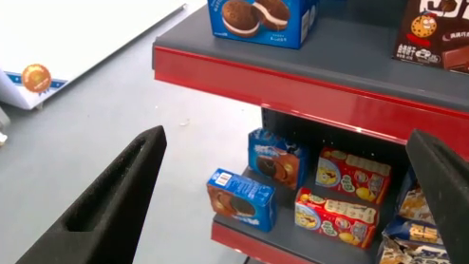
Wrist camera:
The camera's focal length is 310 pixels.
In photo terms, if a rope tied to the brown box at (x=463, y=14) is pulled leftwards, does the brown box at (x=463, y=14) move away from the centre or toward the centre? Answer: Toward the centre
Sorting the image centre and the brown box at (x=463, y=14) by x ascending, which comes first, the centre or the object? Answer: The centre
